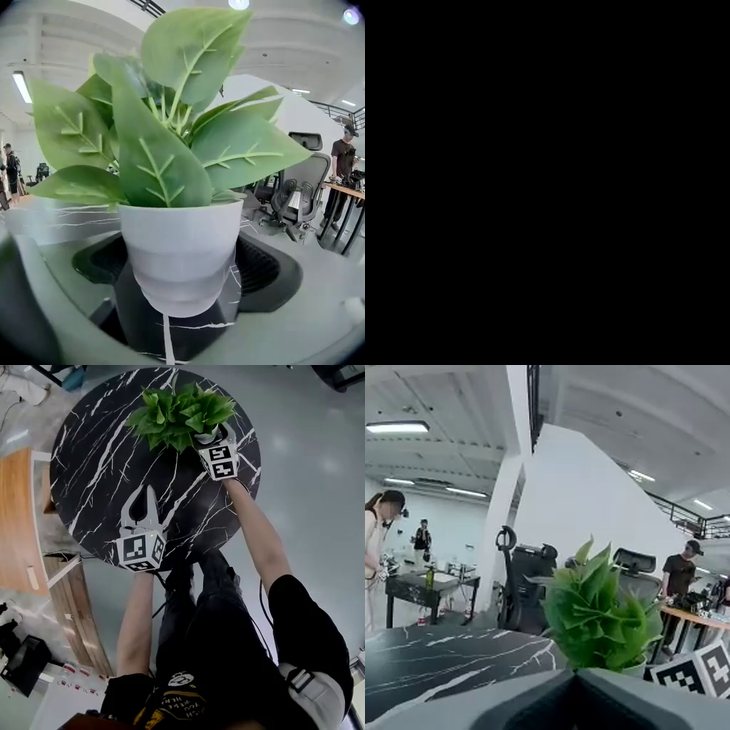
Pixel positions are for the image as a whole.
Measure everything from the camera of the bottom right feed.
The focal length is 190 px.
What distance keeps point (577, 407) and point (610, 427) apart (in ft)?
4.169

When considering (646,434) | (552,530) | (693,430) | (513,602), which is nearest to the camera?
(513,602)

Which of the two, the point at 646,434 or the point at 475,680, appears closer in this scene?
the point at 475,680

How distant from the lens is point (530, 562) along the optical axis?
2.759 metres

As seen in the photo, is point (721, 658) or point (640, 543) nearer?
point (721, 658)

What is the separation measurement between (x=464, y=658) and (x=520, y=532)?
321.7 centimetres

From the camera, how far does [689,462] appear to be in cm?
566.0

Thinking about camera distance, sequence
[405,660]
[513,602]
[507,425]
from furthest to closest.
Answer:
1. [507,425]
2. [513,602]
3. [405,660]

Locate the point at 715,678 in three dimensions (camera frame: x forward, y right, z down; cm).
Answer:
(11.8, 17.0, 13.0)

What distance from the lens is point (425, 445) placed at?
3315 mm

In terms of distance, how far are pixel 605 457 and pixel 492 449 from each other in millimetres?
2221

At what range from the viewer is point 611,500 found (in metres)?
3.678

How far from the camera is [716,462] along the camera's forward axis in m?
4.845

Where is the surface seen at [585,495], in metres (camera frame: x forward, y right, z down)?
(3.655, 0.713, -1.042)

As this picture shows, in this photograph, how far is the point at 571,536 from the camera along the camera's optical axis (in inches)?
139.69

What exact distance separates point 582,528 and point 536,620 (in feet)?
7.837

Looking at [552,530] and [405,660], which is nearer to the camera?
[405,660]

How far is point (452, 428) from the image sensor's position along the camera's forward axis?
2.750 meters

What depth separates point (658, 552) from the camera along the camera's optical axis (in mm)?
3634

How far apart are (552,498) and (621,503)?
1.393 m

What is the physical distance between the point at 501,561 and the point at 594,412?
5258 mm

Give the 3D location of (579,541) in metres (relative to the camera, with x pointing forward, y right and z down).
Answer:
(3.545, 0.583, -0.126)

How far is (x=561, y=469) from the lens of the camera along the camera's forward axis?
369.5 cm
